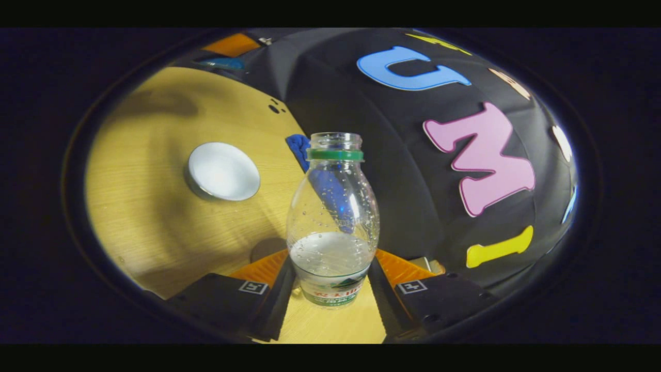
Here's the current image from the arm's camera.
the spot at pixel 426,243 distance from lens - 442 mm
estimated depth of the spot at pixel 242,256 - 154 mm
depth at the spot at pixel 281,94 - 464 mm
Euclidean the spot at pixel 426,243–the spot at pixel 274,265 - 518 mm
